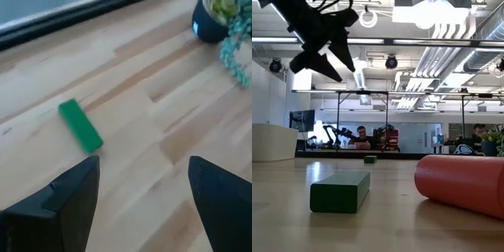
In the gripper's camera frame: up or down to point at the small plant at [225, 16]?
up
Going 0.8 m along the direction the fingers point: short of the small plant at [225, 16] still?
no
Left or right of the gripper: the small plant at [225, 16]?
right
